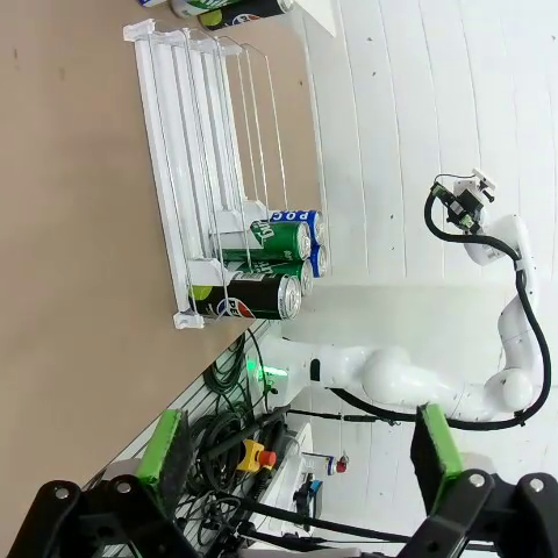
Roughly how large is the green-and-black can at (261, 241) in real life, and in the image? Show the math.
Physical span ≈ 12.3 cm
Endpoints: (220, 241), (310, 241)
Span in pixels = 310 - 220 = 90 px
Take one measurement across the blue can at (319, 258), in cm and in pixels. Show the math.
Physical span ≈ 4.5 cm
Endpoints: (319, 245), (319, 276)
Span in pixels = 276 - 245 = 31 px
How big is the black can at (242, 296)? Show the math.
Physical span ≈ 13.4 cm
Endpoints: (193, 296), (301, 296)
Span in pixels = 301 - 193 = 108 px
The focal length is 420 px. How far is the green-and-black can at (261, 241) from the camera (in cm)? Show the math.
Distance from the camera = focal length * physical span / span in pixels = 420 * 12.3 / 90 = 57.4 cm
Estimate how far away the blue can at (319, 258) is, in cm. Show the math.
Distance from the camera = focal length * physical span / span in pixels = 420 * 4.5 / 31 = 61.0 cm
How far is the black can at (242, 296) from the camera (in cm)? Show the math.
Distance from the camera = focal length * physical span / span in pixels = 420 * 13.4 / 108 = 52.1 cm
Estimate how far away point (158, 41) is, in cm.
45.7
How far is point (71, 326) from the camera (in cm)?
38.2
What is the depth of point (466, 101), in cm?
155.4
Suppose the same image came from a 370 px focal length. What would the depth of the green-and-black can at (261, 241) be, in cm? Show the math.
Distance from the camera = focal length * physical span / span in pixels = 370 * 12.3 / 90 = 50.6 cm
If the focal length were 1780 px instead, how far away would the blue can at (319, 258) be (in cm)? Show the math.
Distance from the camera = focal length * physical span / span in pixels = 1780 * 4.5 / 31 = 258.4 cm
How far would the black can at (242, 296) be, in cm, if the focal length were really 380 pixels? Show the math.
Distance from the camera = focal length * physical span / span in pixels = 380 * 13.4 / 108 = 47.1 cm
